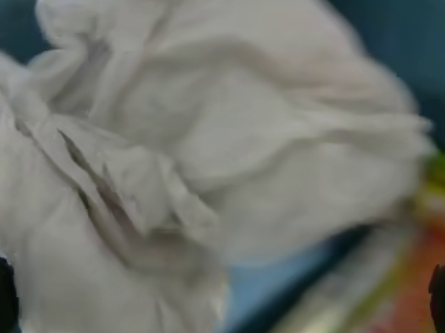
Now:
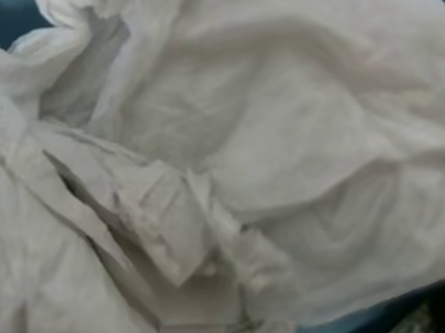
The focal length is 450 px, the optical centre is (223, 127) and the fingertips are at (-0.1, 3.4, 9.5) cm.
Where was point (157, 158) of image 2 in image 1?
[139, 144]
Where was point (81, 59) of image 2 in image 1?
[80, 72]
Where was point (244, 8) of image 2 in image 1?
[196, 31]
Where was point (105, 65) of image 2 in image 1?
[97, 75]
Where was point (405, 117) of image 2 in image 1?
[318, 106]
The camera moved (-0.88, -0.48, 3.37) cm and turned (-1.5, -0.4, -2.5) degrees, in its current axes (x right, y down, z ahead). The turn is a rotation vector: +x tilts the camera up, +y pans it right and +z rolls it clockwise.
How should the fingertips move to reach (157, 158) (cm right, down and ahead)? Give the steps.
In image 1: (139, 144)
Lens distortion: small
Without the rotation = (139, 144) rotated by (1.5, 0.4, 2.5) degrees = (142, 129)
Disparity in y = 129 - 158 = -29 px
Pixels from centre = 129 - 127 = 2 px
Depth = (focal length * move down - pixels from centre * move ahead) / disparity = (450 * (-0.48) - 2 * 3.37) / (-29) = (-216 - 6.74) / (-29) = -222.74 / (-29) = 7.7 cm
Right of the camera = (x - centre x) * depth / focal length = (157 - 223) * 7.7 / 450 = -1.1 cm
Down from the camera = (y - centre y) * depth / focal length = (158 - 127) * 7.7 / 450 = 0.5 cm
Offset = (right, down, depth) - fingertips = (-1.1, 0.5, 7.7) - (-0.1, 3.4, 9.5) = (-1.0, -2.9, -1.8) cm
Between the fingers? no
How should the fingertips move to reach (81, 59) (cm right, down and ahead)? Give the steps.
In image 1: (80, 72)
Lens distortion: small
Without the rotation = (80, 72) rotated by (1.5, 0.4, 2.5) degrees = (86, 54)
Disparity in x = 86 - 81 = 5 px, too small to triangulate
Depth ≈ 8.7 cm
Right of the camera = (x - centre x) * depth / focal length = (81 - 223) * 8.7 / 450 = -2.7 cm
Down from the camera = (y - centre y) * depth / focal length = (59 - 127) * 8.7 / 450 = -1.3 cm
Offset = (right, down, depth) - fingertips = (-2.7, -1.3, 8.7) - (-0.1, 3.4, 9.5) = (-2.6, -4.7, -0.8) cm
Between the fingers? no
